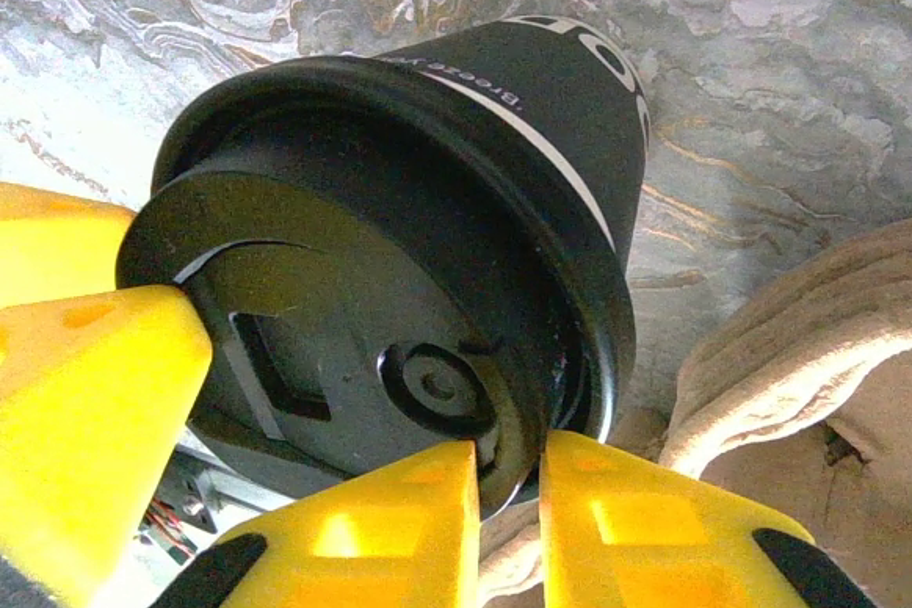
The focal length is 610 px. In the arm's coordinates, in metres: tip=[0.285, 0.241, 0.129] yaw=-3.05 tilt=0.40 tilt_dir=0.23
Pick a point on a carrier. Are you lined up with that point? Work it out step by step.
Carrier: at (878, 328)
Going straight down, the gripper lands at: (510, 465)
Error right in the image ≈ 0.053 m
Error up in the image ≈ 0.008 m
Image right, in the arm's axes = (cos(yaw), sin(yaw)) = (cos(-3.05), sin(-3.05)) = (-0.996, -0.091)
Image up, in the arm's axes = (-sin(yaw), cos(yaw)) = (0.091, -0.996)
Move = error right × image right + error up × image up = 0.053 × (-0.996, -0.091) + 0.008 × (0.091, -0.996) = (-0.052, -0.013) m
Goal = tip + move = (0.285, 0.241) + (-0.052, -0.013) = (0.233, 0.228) m
Distance to move = √((-0.052)² + (-0.013)²) = 0.054 m
Lined up (within 0.02 m)? 0.054 ≥ 0.02, so no
